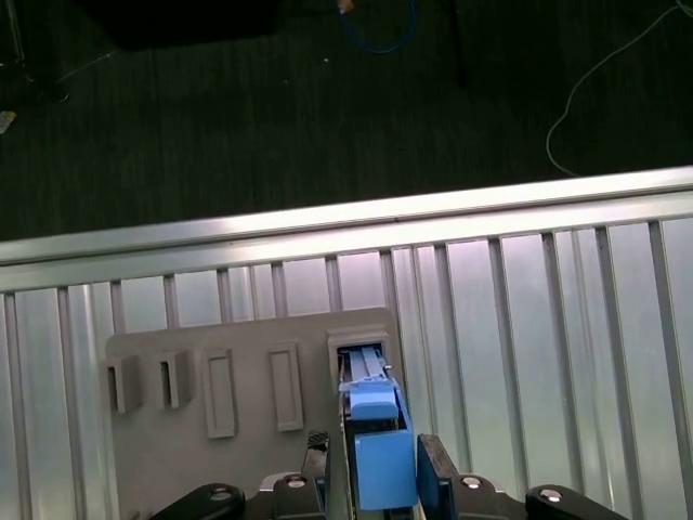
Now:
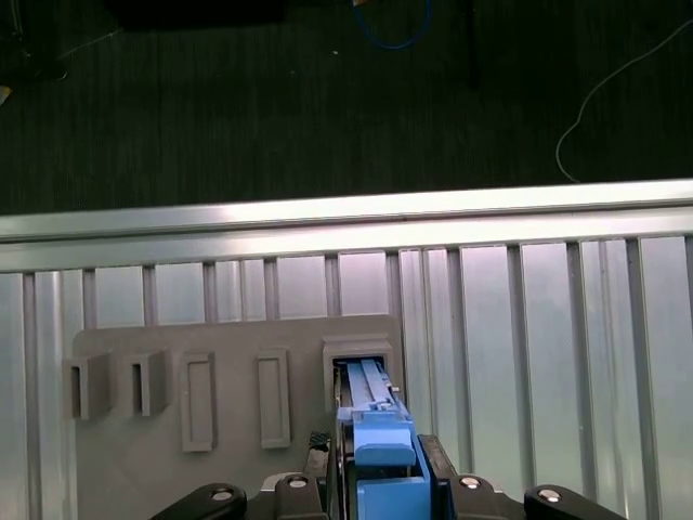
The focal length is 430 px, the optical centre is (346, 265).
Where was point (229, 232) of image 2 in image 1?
[237, 241]
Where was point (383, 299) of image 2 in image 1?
[380, 293]
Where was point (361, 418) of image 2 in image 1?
[356, 387]
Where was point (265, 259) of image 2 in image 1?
[272, 263]
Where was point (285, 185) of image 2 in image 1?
[284, 191]
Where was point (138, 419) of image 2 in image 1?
[168, 411]
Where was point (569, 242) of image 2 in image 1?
[543, 233]
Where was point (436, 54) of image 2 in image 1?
[424, 56]
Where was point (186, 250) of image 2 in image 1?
[200, 260]
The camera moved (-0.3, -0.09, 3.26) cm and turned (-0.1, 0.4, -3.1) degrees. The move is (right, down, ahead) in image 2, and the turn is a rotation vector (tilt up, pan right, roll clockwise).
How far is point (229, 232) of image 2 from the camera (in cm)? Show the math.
In image 1: (237, 241)
Lens distortion: small
With the camera's turn undone = (237, 241) rotated by (0.1, -0.4, 3.1) degrees = (235, 234)
Parallax in x = 235 - 229 = 6 px, too small to triangulate
Depth by eye ≈ 27.9 cm
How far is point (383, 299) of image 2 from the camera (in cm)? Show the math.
In image 1: (380, 293)
Lens distortion: small
With the camera's turn undone = (380, 293) rotated by (0.1, -0.4, 3.1) degrees = (375, 294)
Parallax in x = 375 - 383 = -8 px, too small to triangulate
Depth by eye ≈ 27.8 cm
